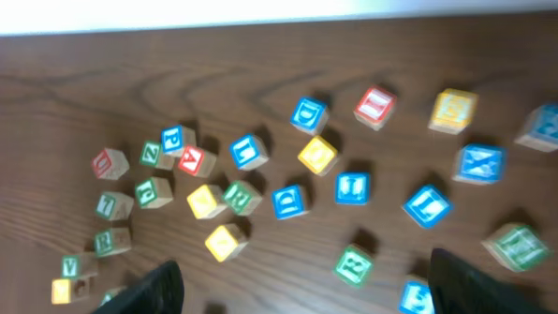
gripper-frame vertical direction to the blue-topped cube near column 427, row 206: Down.
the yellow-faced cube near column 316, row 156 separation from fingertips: 23.3 cm.
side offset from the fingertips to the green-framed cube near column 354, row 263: 5.6 cm right.
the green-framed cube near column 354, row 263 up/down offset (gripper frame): 13.9 cm down.
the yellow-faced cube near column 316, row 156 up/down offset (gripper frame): 5.2 cm down.
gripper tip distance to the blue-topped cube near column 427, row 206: 22.5 cm.
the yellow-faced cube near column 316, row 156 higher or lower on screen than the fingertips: Higher.
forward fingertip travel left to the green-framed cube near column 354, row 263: 16.0 cm.
